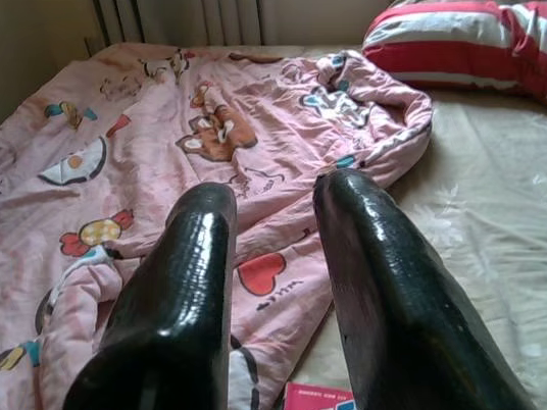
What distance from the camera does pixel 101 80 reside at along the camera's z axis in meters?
1.062

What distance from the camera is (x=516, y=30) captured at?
2.829 ft

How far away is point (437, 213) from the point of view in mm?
639

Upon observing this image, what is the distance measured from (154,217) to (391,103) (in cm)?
55.9

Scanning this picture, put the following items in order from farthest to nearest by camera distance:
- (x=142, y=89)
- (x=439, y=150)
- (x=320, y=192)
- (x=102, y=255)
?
(x=142, y=89), (x=439, y=150), (x=102, y=255), (x=320, y=192)

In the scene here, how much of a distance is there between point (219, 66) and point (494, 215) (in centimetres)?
82.0

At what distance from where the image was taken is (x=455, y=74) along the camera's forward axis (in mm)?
939

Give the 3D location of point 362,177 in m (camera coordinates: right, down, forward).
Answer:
(0.019, -0.006, 0.089)

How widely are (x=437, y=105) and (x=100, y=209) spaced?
747 millimetres

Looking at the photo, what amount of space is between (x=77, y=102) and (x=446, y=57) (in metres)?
0.862

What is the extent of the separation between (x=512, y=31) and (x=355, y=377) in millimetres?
1015

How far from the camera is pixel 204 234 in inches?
2.80

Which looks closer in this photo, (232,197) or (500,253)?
(232,197)

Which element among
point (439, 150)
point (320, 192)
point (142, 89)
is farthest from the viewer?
point (142, 89)

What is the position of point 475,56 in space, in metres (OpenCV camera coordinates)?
(0.452, -0.334, 0.903)

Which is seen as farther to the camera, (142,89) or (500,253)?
(142,89)

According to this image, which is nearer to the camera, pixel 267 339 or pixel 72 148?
pixel 267 339

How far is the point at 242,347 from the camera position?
42.2 cm

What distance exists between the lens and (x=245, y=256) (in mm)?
541

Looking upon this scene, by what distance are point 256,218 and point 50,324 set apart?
0.292m

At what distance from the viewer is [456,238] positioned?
0.594m

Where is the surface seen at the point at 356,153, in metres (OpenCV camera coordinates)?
(0.138, -0.086, 0.681)

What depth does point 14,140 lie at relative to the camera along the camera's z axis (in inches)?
31.39
